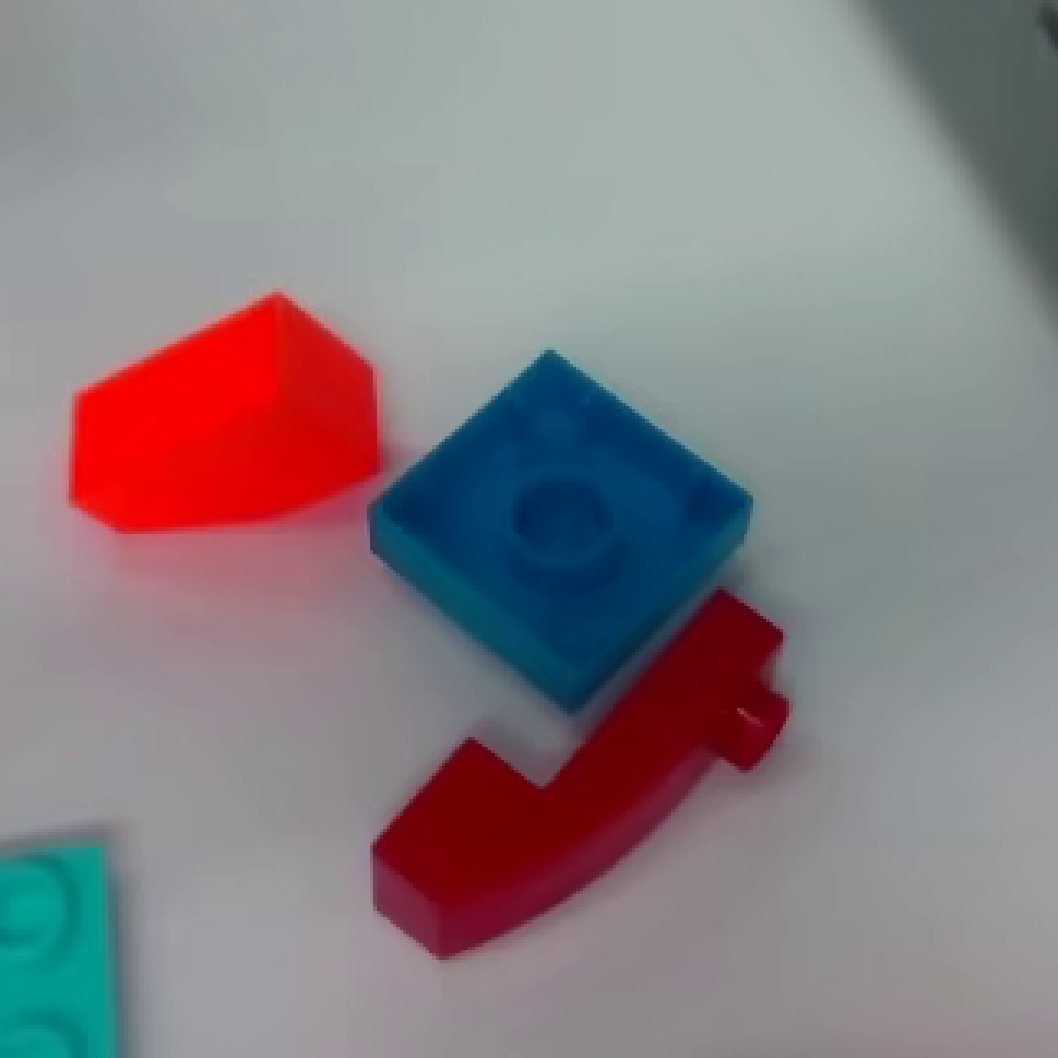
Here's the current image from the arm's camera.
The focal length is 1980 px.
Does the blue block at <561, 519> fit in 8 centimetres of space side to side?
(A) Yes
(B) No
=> A
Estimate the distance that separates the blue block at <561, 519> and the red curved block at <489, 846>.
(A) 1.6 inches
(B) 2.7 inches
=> A
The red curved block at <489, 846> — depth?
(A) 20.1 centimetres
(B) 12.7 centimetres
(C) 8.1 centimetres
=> A
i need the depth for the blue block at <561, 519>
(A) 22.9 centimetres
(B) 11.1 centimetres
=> A
